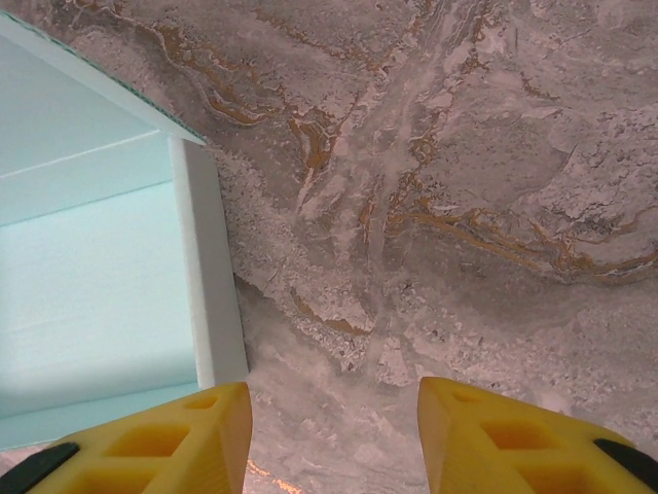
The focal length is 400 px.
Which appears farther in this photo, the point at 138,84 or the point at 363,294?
the point at 138,84

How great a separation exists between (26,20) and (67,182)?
5.05 inches

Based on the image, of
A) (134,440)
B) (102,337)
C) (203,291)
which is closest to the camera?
(134,440)

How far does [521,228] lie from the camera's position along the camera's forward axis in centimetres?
16.9

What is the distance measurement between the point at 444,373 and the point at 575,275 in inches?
2.63

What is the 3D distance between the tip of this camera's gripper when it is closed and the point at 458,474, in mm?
33

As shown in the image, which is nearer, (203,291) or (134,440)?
(134,440)

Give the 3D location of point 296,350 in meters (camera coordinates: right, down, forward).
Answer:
(-0.015, 0.046, 0.179)

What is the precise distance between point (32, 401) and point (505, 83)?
272mm

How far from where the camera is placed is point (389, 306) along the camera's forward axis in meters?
0.174

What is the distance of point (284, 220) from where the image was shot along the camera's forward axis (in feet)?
0.617

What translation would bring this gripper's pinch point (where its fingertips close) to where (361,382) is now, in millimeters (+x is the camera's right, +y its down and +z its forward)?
(12, 22, 78)

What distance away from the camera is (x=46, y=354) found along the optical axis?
199 mm

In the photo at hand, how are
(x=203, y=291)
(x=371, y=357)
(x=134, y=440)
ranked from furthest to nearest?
(x=371, y=357)
(x=203, y=291)
(x=134, y=440)

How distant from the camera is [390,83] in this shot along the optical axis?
18.8 centimetres

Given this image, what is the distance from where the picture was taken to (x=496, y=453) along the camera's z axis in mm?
60

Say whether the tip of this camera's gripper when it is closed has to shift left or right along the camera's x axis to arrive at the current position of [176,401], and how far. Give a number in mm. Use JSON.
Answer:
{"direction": "left", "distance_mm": 32}

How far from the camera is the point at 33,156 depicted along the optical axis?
0.517 ft

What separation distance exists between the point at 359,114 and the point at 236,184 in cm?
6.7

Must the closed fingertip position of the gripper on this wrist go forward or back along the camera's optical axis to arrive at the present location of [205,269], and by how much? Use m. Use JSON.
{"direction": "forward", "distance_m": 0.061}

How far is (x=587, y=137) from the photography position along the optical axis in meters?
0.169

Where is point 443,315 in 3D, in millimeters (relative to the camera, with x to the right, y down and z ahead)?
(48, 29, 170)

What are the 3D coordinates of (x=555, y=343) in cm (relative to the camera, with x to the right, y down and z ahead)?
(9.1, 3.9, 16.1)

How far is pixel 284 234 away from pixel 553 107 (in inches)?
5.18

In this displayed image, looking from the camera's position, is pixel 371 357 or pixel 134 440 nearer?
pixel 134 440

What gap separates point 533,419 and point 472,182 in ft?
0.404

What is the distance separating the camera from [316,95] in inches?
7.64
